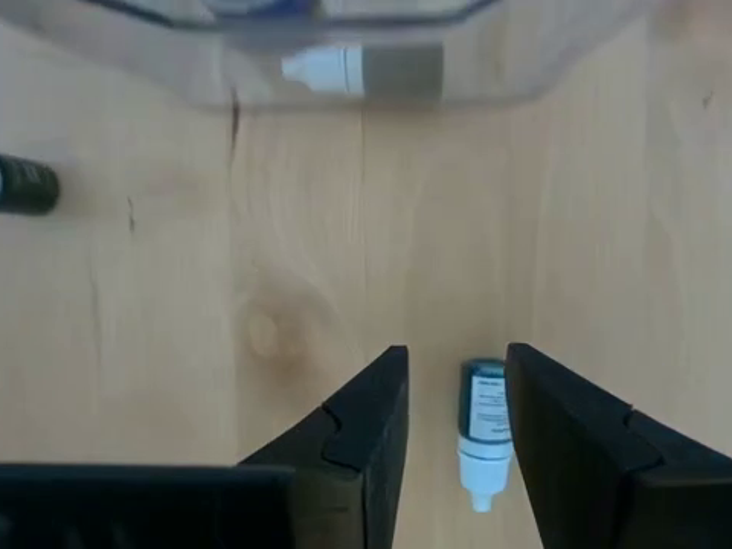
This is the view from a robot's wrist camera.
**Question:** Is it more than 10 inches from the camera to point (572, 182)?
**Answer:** no

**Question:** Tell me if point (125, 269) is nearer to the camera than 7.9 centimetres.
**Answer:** no

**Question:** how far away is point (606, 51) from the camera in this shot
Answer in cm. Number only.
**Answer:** 16.2

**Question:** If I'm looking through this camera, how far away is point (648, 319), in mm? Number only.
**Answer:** 164

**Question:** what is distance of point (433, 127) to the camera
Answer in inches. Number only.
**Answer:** 6.6

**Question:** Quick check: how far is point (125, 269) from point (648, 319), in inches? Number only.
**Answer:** 7.2

